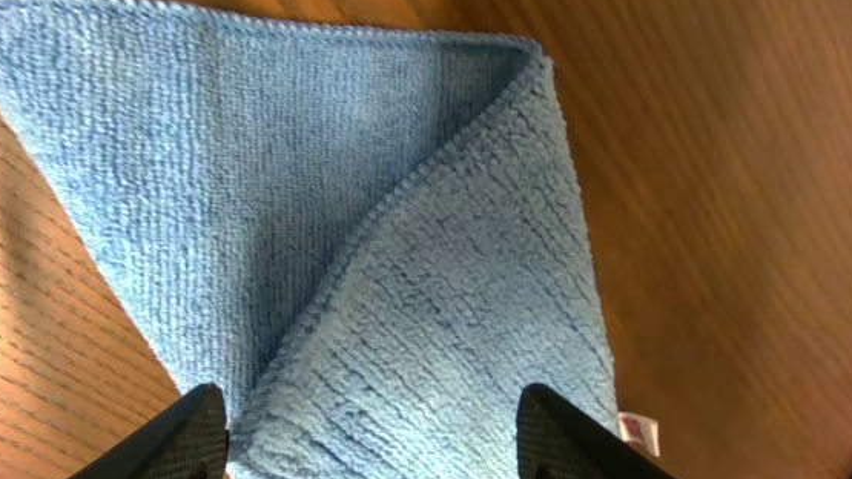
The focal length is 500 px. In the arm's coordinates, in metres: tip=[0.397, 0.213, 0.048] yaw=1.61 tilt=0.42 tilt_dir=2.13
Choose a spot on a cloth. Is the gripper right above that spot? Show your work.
Cloth: at (310, 174)
Going straight down, the gripper lands at: (302, 331)
Gap right in the image ≈ 0.005 m
Gap up in the image ≈ 0.043 m
Image right, in the arm's axes = (cos(yaw), sin(yaw)) = (cos(1.61), sin(1.61)) = (-0.039, 0.999)
Image up, in the arm's axes = (-sin(yaw), cos(yaw)) = (-0.999, -0.039)
Move = gap right × image right + gap up × image up = 0.005 × (-0.039, 0.999) + 0.043 × (-0.999, -0.039) = (-0.043, 0.003) m
New position = tip + move = (0.397, 0.213) + (-0.043, 0.003) = (0.354, 0.216) m
Length of the move = √((-0.043)² + 0.003²) = 0.043 m
Lined up (within 0.02 m)? 0.043 ≥ 0.02, so no
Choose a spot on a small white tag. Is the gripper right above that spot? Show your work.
Small white tag: at (637, 427)
Going straight down, the gripper lands at: (302, 331)
Gap right in the image ≈ 0.150 m
Gap up in the image ≈ -0.071 m
Image right, in the arm's axes = (cos(yaw), sin(yaw)) = (cos(1.61), sin(1.61)) = (-0.039, 0.999)
Image up, in the arm's axes = (-sin(yaw), cos(yaw)) = (-0.999, -0.039)
Move = gap right × image right + gap up × image up = 0.150 × (-0.039, 0.999) + (-0.071) × (-0.999, -0.039) = (0.065, 0.153) m
New position = tip + move = (0.397, 0.213) + (0.065, 0.153) = (0.462, 0.366) m
Length of the move = √(0.065² + 0.153²) = 0.166 m
Lined up (within 0.02 m)? 0.166 ≥ 0.02, so no
